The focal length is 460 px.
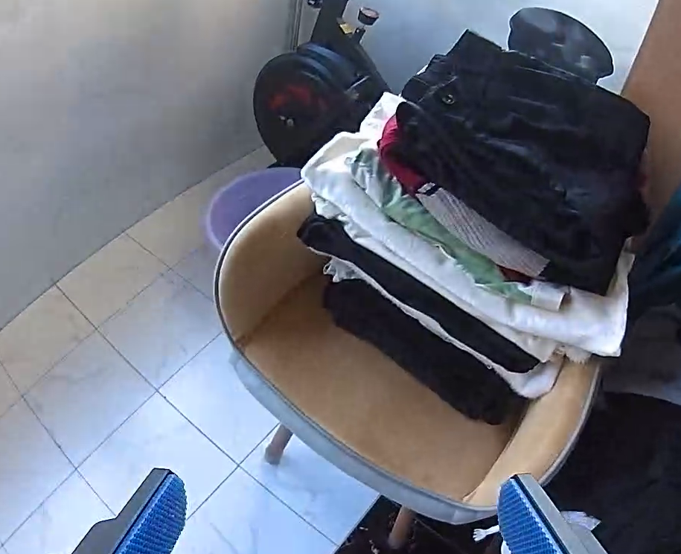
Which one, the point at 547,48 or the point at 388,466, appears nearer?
the point at 388,466

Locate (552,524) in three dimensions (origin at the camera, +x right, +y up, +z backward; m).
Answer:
(0.048, -0.054, -0.083)

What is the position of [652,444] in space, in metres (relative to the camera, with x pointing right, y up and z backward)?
(0.416, -0.208, -0.472)

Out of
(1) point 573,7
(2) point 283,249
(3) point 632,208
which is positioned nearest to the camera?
(3) point 632,208

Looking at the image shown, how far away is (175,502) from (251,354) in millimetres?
574

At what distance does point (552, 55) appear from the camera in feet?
2.62

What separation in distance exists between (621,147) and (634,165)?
1.23 inches

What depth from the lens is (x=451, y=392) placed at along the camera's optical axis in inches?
24.49

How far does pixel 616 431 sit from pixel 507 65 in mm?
516

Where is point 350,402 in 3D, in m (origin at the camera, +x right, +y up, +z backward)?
(0.015, -0.175, -0.623)

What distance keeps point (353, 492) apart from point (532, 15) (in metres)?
1.18

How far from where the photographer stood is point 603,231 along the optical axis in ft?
1.52

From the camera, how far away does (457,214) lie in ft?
1.77

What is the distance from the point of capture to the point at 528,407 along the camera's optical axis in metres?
0.58

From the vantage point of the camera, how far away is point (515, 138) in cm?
51.4

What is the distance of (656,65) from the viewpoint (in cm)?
50.4

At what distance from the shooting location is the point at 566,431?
465 mm

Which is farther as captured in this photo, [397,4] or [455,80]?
[397,4]

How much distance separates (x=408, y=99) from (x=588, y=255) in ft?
0.92

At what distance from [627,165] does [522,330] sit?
0.896 feet

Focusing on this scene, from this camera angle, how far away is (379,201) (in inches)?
22.91

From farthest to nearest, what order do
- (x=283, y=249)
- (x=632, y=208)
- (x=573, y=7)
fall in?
(x=573, y=7)
(x=283, y=249)
(x=632, y=208)
